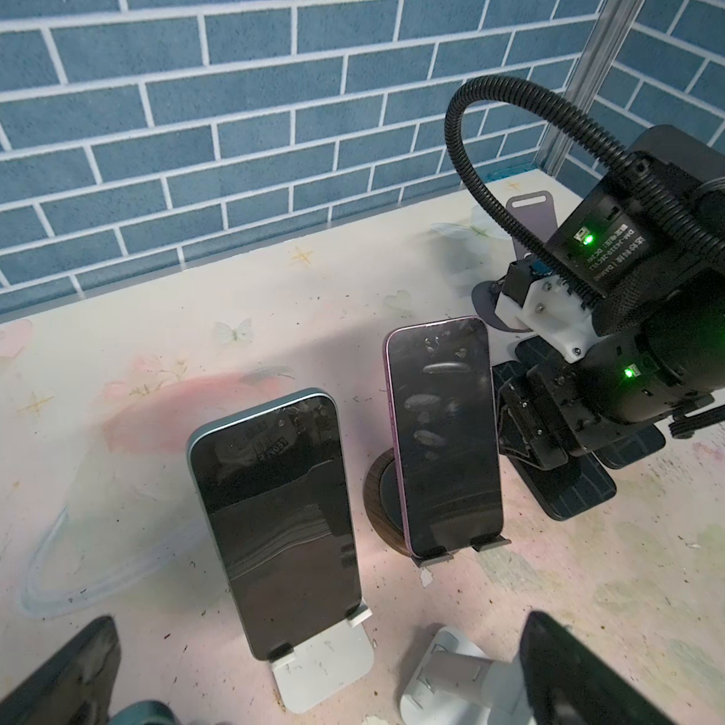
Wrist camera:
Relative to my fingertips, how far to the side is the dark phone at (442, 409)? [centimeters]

Right 8.0 centimeters.

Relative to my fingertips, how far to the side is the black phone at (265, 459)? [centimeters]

Left 2.4 centimeters.

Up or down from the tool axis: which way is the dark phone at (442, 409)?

Down.

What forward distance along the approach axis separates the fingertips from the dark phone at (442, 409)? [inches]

6.5 inches.

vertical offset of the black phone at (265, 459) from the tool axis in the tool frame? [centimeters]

Down 2.2 centimeters.

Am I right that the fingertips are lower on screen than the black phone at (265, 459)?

Yes.

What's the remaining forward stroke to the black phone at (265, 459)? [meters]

0.088 meters.

